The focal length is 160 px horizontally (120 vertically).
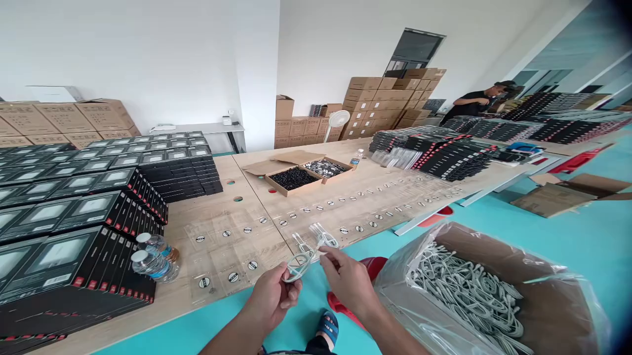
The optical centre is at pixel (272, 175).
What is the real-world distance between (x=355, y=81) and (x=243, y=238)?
3531 mm

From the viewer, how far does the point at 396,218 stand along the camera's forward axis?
0.82 m

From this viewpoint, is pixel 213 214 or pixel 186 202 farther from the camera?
pixel 186 202

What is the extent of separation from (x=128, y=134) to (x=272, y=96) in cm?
195.1

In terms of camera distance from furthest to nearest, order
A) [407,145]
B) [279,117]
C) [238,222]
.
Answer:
[279,117]
[407,145]
[238,222]

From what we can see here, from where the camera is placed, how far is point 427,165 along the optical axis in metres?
1.21

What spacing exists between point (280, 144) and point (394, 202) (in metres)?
2.36

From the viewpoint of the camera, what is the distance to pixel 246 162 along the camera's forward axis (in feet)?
4.34

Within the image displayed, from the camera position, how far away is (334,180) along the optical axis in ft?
3.50

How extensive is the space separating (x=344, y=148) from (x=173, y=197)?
1.56m

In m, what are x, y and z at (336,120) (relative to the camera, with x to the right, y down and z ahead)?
(0.900, -1.018, 2.215)

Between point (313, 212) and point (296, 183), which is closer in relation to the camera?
point (313, 212)

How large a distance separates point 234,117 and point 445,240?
280.6 cm

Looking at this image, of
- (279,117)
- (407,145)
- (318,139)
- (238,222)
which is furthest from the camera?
(318,139)

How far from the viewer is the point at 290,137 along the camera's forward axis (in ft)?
9.45

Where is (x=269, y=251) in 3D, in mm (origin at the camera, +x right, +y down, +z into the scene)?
(-10, 408, 628)

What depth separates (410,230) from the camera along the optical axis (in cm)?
148.0

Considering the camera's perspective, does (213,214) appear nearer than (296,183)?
Yes

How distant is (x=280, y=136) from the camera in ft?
9.15

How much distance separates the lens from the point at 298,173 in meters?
1.09

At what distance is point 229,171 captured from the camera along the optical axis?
117.4 centimetres

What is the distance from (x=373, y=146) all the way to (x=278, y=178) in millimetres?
1131

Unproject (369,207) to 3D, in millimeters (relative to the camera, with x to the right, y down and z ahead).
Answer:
(529, 238, 856)
